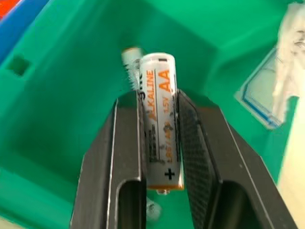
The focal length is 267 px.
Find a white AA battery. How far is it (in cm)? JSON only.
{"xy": [157, 121], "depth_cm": 8.9}
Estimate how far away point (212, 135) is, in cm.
6.5
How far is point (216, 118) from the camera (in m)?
0.07
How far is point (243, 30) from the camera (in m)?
0.18
